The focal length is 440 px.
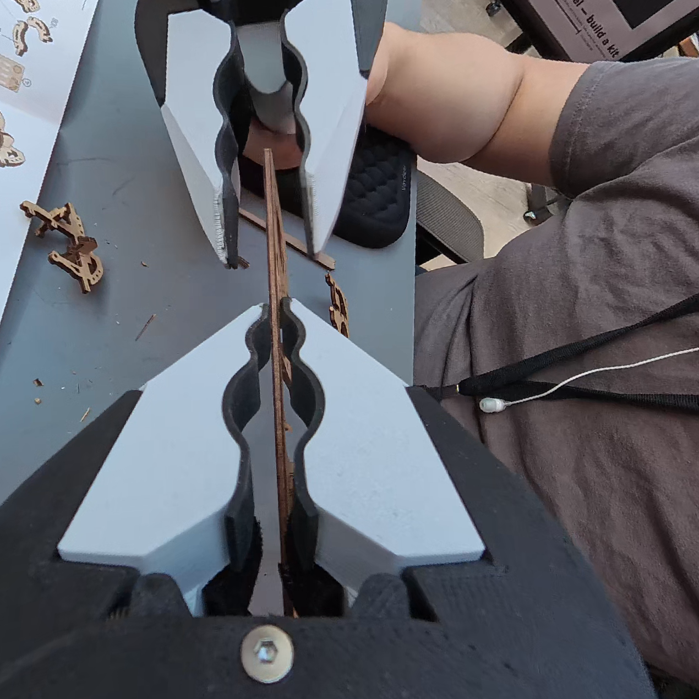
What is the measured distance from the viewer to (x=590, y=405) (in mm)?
342

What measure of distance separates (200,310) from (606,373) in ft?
0.917

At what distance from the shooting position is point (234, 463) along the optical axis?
0.250 feet

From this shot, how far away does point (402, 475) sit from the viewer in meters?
0.079

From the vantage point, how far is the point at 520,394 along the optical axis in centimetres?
36.7

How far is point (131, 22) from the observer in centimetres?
24.2

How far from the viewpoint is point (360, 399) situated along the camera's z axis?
0.094 metres

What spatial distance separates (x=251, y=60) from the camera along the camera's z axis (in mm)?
186

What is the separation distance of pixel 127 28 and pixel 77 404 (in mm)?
221

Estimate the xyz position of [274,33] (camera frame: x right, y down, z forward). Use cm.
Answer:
(-3.3, -13.3, 18.2)

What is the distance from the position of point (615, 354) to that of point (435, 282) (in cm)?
19.6

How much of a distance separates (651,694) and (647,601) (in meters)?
0.312

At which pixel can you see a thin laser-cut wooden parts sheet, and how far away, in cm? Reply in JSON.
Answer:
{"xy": [274, 228], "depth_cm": 15.0}

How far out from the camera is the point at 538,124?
1.337 feet

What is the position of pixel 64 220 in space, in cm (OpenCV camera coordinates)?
(-13.7, -6.2, 19.2)
